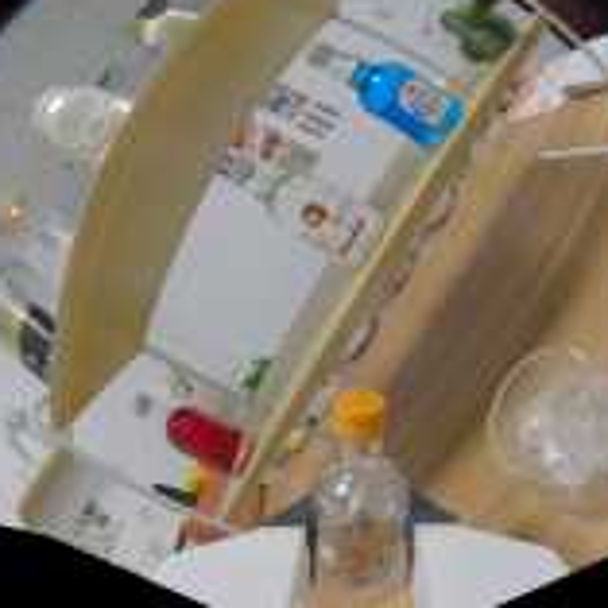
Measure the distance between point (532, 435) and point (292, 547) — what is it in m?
0.13

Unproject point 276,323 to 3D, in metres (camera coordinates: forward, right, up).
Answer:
(2.142, -0.174, -0.121)

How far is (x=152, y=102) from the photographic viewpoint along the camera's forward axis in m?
0.16

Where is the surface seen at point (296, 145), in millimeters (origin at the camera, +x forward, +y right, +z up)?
(1851, -71, 940)

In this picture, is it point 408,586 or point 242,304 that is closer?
point 408,586

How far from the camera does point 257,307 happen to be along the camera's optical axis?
2119mm

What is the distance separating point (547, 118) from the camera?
34.6cm

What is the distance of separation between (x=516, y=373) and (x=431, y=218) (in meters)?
0.48

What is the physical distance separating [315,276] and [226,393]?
1676mm

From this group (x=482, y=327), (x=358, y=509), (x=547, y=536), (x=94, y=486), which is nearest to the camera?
(x=358, y=509)

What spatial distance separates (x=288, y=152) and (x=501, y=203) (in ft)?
5.58

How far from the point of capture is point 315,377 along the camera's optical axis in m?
0.19

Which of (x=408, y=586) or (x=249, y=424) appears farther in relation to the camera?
(x=249, y=424)

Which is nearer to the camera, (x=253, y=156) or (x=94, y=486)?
(x=94, y=486)

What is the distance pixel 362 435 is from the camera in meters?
0.09

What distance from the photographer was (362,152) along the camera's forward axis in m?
1.85

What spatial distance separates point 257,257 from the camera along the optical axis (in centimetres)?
203.8

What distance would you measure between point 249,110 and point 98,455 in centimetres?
117.6

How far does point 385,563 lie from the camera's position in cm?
9.1

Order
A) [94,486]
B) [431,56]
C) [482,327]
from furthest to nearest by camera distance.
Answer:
[431,56], [94,486], [482,327]

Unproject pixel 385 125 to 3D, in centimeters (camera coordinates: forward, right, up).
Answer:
(179.6, 44.8, 108.6)

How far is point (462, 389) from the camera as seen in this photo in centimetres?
29.0

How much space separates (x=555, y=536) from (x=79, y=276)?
1.100 ft
